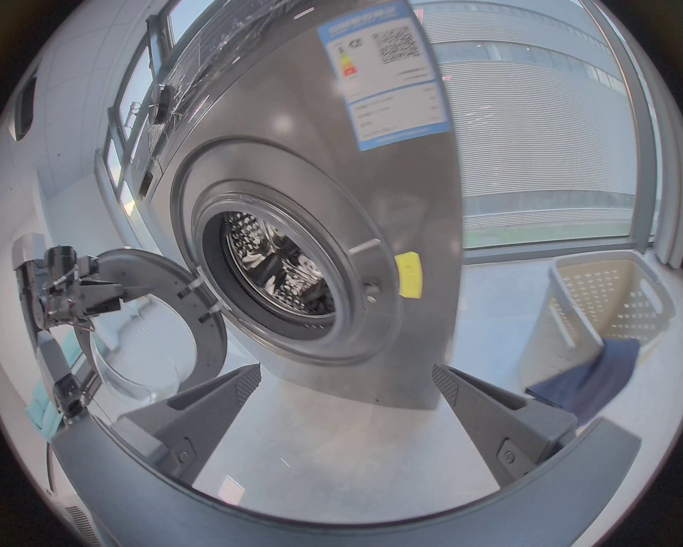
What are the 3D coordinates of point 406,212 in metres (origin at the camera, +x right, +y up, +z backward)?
(0.054, 0.050, -0.144)

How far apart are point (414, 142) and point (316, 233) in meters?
0.129

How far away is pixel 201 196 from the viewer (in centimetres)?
22.5

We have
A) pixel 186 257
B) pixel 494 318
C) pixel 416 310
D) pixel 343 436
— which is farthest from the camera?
pixel 494 318

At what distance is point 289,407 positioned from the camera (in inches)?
21.31

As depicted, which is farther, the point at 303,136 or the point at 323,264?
the point at 323,264

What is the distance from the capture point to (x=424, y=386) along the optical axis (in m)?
0.317

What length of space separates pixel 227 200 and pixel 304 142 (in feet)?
0.445

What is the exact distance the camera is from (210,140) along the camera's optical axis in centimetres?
15.3

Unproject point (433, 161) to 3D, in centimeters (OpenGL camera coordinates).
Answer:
(6.6, 8.1, -11.4)

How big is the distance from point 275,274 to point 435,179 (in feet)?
1.913

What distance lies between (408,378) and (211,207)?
1.438 ft

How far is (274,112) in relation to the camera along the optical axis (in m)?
0.122

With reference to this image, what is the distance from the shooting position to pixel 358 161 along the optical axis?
0.431 feet

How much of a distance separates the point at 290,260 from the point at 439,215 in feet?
1.964

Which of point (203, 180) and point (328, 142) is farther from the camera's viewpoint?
point (203, 180)

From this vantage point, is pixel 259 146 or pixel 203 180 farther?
pixel 203 180

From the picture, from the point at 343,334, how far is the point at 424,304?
0.484 feet

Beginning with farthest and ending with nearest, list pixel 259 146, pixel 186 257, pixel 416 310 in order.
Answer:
1. pixel 186 257
2. pixel 416 310
3. pixel 259 146

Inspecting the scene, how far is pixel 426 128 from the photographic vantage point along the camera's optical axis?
0.331ft

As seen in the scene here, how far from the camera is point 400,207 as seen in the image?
14.3cm

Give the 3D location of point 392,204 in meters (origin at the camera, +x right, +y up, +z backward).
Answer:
(0.042, 0.055, -0.145)

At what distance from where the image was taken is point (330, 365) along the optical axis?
382 mm
